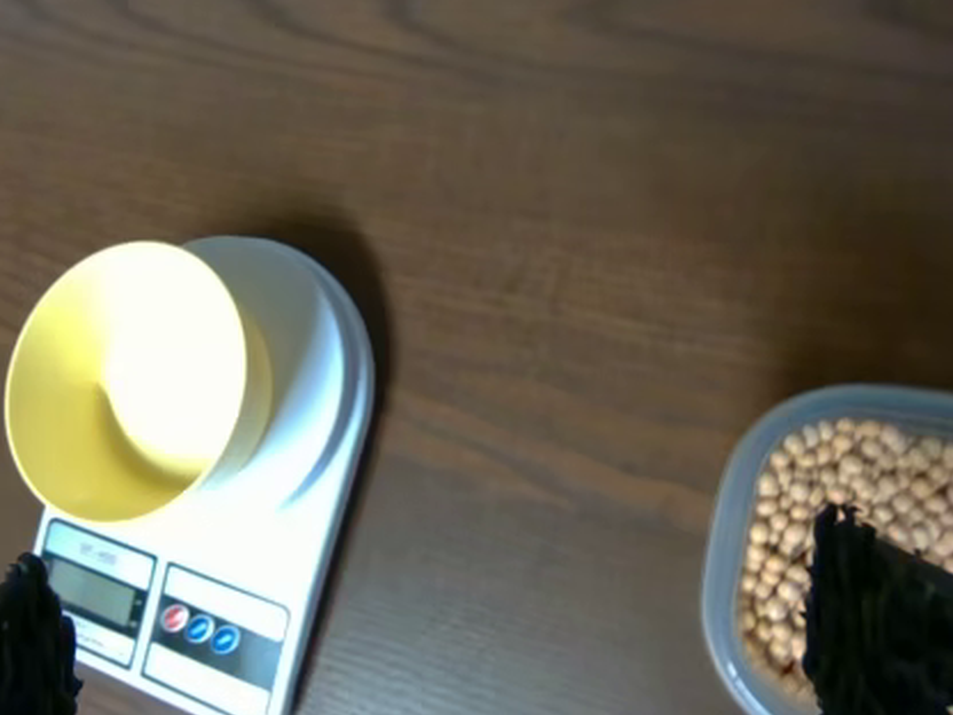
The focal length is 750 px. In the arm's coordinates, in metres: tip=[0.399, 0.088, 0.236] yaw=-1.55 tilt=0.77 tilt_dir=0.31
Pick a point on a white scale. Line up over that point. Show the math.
White scale: at (188, 585)
Going straight down, the gripper lands at: (564, 594)
Offset right in the image ≈ -0.170 m
Offset up in the image ≈ 0.002 m
Image right, in the arm's axes = (cos(yaw), sin(yaw)) = (cos(-1.55), sin(-1.55)) = (0.021, -1.000)
Image up, in the arm's axes = (-sin(yaw), cos(yaw)) = (1.000, 0.021)
Move = offset right × image right + offset up × image up = -0.170 × (0.021, -1.000) + 0.002 × (1.000, 0.021) = (-0.002, 0.170) m
New position = tip + move = (0.399, 0.088) + (-0.002, 0.170) = (0.397, 0.258) m
Length of the move = √((-0.002)² + 0.170²) = 0.170 m
Lined up before moving (within 0.02 m)? 0.170 ≥ 0.02, so no
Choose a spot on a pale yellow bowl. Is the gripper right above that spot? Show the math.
Pale yellow bowl: at (138, 388)
Going straight down, the gripper lands at: (564, 594)
Offset right in the image ≈ -0.187 m
Offset up in the image ≈ 0.089 m
Image right, in the arm's axes = (cos(yaw), sin(yaw)) = (cos(-1.55), sin(-1.55)) = (0.021, -1.000)
Image up, in the arm's axes = (-sin(yaw), cos(yaw)) = (1.000, 0.021)
Move = offset right × image right + offset up × image up = -0.187 × (0.021, -1.000) + 0.089 × (1.000, 0.021) = (0.085, 0.189) m
New position = tip + move = (0.399, 0.088) + (0.085, 0.189) = (0.484, 0.277) m
Length of the move = √(0.085² + 0.189²) = 0.207 m
Lined up (within 0.02 m)? 0.207 ≥ 0.02, so no
